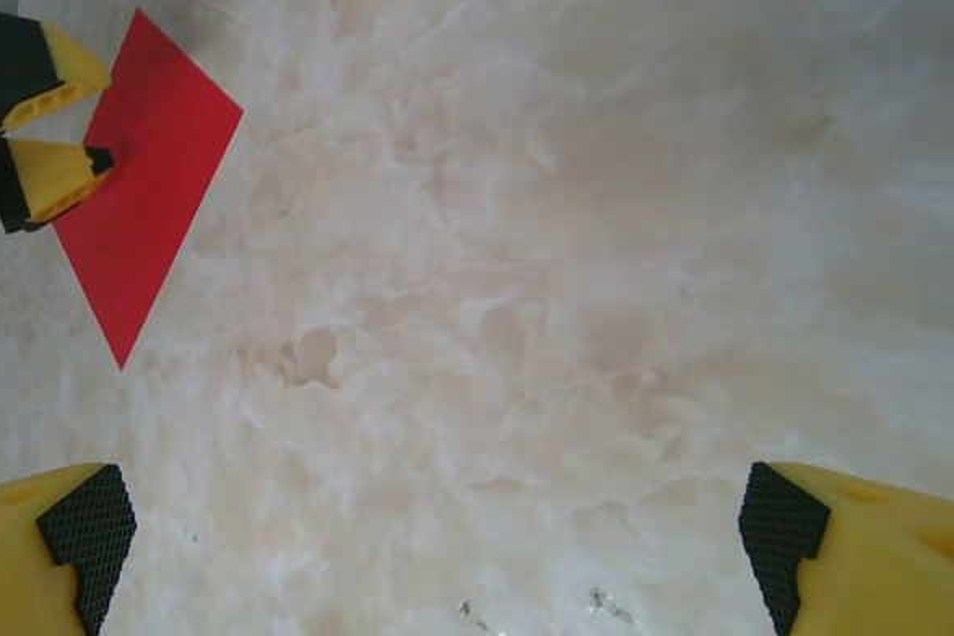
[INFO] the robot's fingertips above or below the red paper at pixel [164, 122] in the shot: below
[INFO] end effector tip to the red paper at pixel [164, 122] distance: 39 cm
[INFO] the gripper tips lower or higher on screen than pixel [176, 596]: higher
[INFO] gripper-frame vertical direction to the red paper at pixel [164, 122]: down
